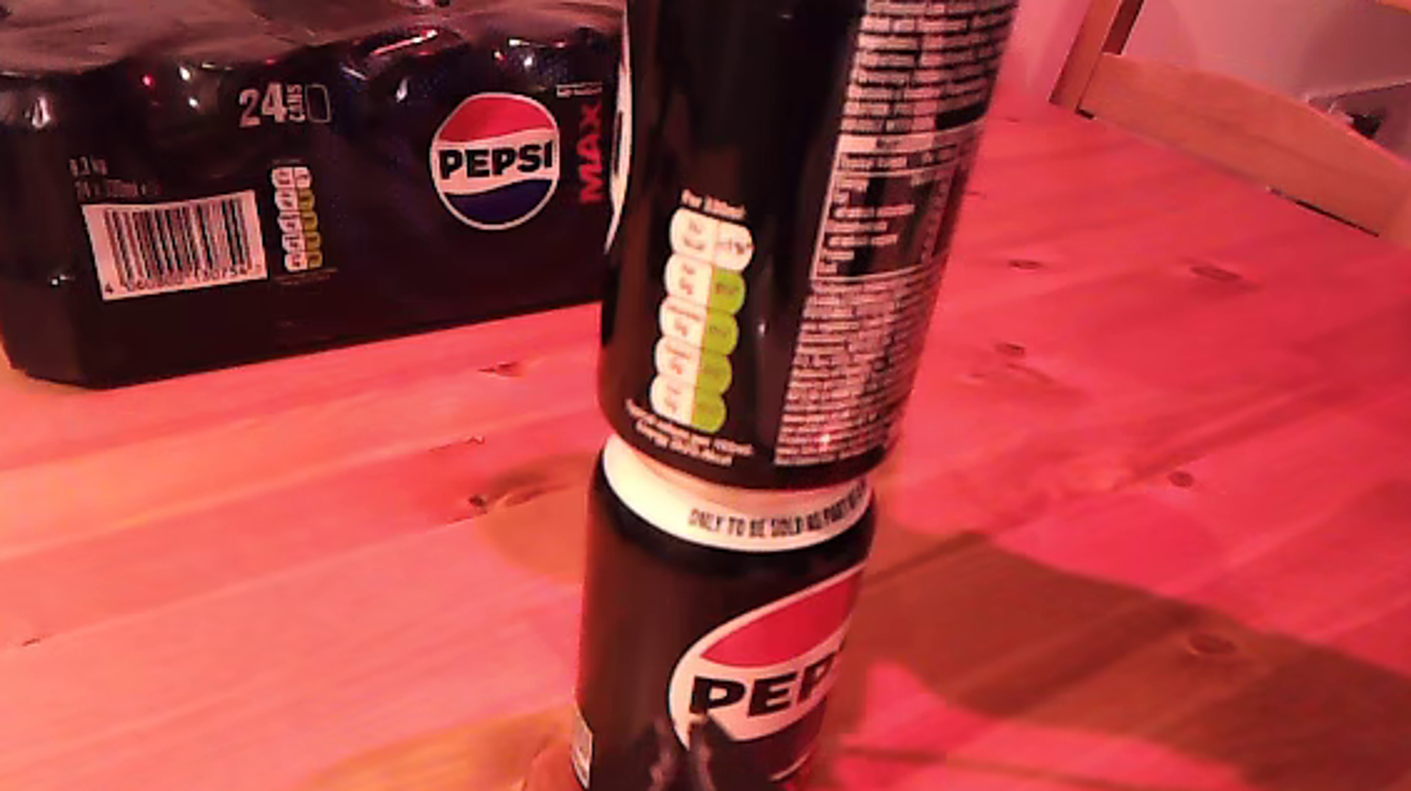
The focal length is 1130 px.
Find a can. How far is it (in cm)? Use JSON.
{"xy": [812, 56], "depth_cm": 16.7}
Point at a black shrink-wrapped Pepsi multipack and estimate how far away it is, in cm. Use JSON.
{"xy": [231, 143], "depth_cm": 42.1}
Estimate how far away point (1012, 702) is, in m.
0.350
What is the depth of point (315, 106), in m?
0.432
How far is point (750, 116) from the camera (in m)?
0.174
